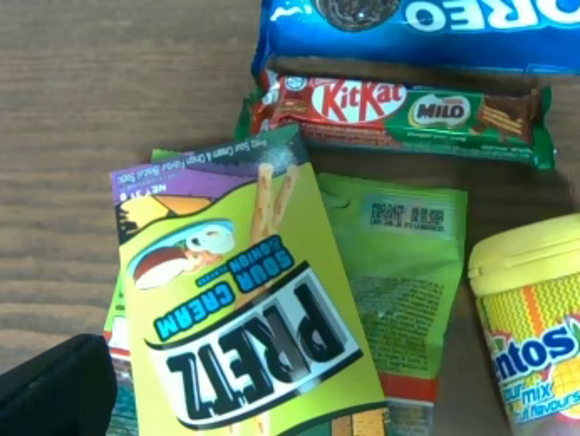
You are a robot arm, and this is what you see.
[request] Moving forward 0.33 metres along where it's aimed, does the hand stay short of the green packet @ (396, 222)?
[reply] Nope
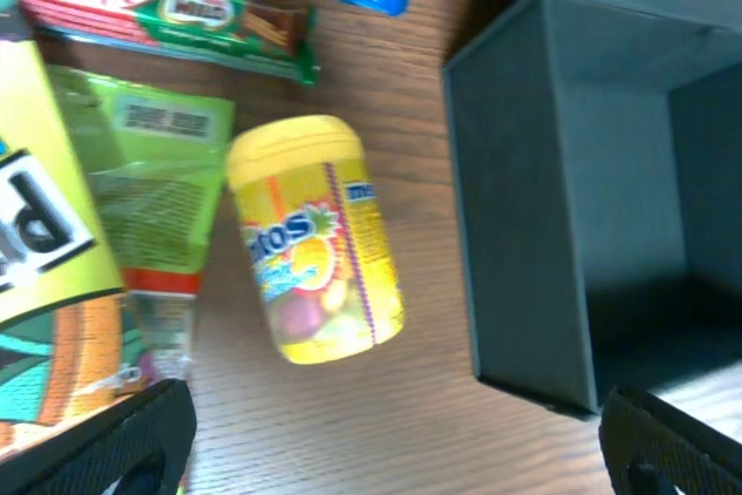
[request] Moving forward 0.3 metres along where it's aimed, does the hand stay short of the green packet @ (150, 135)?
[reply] Nope
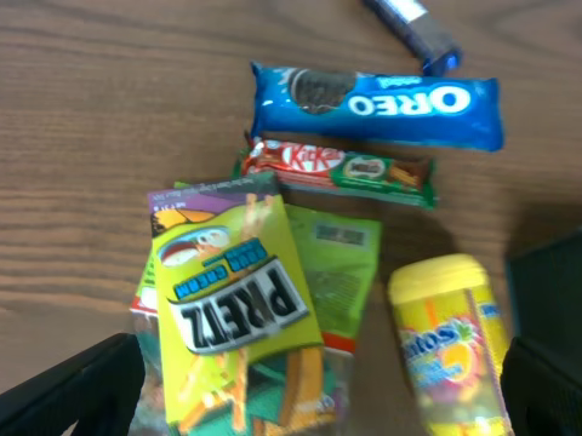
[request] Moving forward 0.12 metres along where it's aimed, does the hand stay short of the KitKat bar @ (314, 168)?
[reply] Yep
